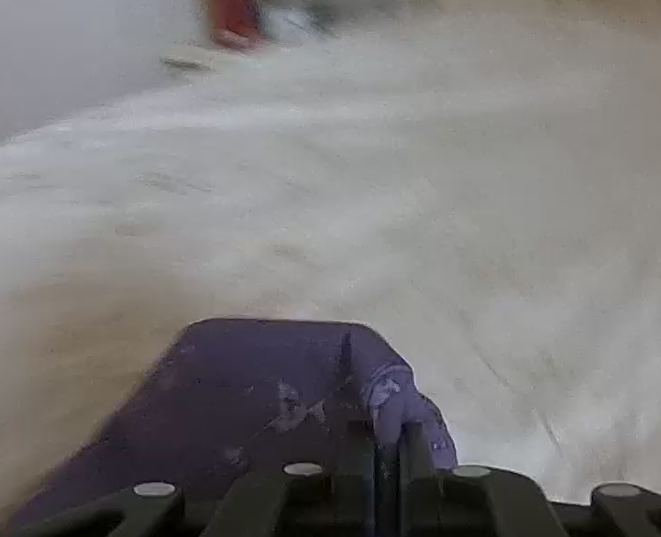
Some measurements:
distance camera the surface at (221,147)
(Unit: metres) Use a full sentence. The estimated depth of the surface at (221,147) from the camera is 0.685 m.
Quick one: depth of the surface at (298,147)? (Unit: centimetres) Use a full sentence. Seen from the camera, the surface at (298,147) lies at a depth of 67.3 cm.
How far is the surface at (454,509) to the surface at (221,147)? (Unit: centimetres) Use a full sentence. The estimated distance from the surface at (221,147) to the surface at (454,509) is 62.2 cm.
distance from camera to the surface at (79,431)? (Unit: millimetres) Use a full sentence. The range from the camera to the surface at (79,431) is 328 mm.
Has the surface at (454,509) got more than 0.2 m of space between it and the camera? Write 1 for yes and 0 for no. 0
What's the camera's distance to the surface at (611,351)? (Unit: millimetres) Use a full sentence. From the viewpoint of this photo, the surface at (611,351) is 362 mm away.
